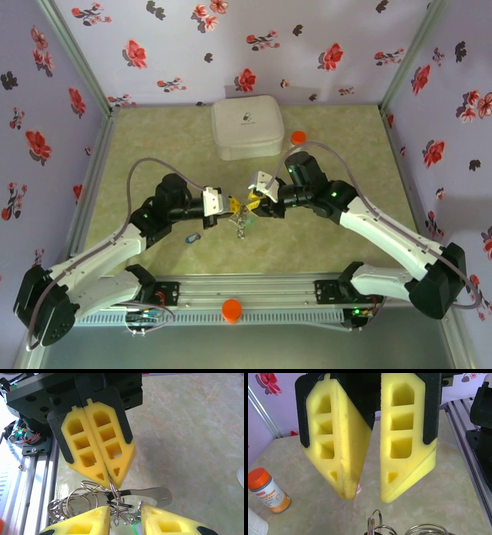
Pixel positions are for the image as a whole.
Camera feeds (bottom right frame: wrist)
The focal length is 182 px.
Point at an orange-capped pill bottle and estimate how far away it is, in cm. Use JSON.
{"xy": [267, 490], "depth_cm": 39.6}
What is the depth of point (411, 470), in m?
0.085
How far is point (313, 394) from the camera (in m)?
0.095
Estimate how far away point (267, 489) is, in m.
0.395
